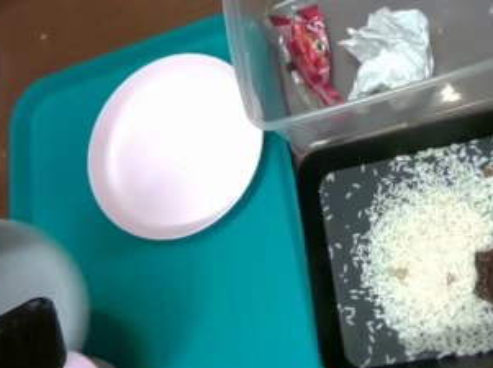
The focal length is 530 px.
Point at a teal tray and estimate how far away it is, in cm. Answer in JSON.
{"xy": [203, 318], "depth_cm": 47.1}
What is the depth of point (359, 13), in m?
0.517
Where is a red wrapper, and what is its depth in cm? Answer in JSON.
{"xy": [302, 28], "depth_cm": 51.1}
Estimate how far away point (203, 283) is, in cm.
48.1
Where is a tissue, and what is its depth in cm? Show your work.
Pixel: (388, 44)
Opposite edges: (354, 55), (427, 44)
Span in the image = √((427 - 354)² + (55 - 44)²) = 74 px
Real span ≈ 6.6 cm
Distance = focal length × real span / span in the image = 530 × 6.6 / 74 = 47.3 cm
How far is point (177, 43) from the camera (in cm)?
56.4
